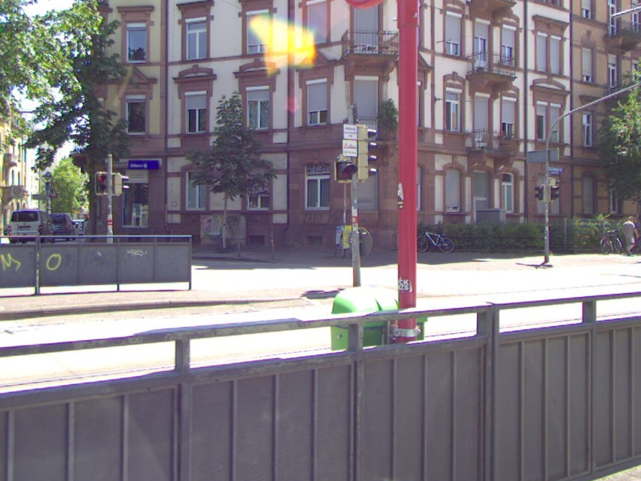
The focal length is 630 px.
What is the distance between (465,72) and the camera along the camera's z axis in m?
31.5

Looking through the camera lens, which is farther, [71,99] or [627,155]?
[627,155]

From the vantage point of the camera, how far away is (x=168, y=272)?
11971 millimetres

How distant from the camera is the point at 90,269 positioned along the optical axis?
440 inches

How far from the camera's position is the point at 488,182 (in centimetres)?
3299

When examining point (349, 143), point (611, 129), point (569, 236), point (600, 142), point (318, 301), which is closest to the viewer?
point (318, 301)

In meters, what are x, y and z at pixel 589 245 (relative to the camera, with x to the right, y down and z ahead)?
(12.18, 0.17, 30.22)

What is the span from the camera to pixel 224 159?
2515 centimetres

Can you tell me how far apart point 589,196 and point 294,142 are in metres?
19.1

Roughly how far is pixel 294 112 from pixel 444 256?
400 inches

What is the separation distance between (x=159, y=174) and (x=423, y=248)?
1365cm

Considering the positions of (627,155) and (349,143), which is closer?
(349,143)

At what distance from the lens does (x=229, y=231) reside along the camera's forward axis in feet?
98.9

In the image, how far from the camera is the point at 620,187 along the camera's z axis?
33761mm

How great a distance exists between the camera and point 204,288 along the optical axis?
1150cm

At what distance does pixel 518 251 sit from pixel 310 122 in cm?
1044

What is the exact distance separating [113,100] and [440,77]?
16418mm

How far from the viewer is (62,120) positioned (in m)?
26.5

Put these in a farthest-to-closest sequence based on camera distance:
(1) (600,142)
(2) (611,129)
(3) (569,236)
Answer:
(1) (600,142), (2) (611,129), (3) (569,236)

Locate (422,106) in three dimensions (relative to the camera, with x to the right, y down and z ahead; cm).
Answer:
(475, -608, 2999)

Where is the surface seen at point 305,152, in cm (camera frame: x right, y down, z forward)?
(-74, -391, 2921)

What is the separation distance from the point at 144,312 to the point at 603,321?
258 inches

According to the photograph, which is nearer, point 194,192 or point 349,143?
point 349,143
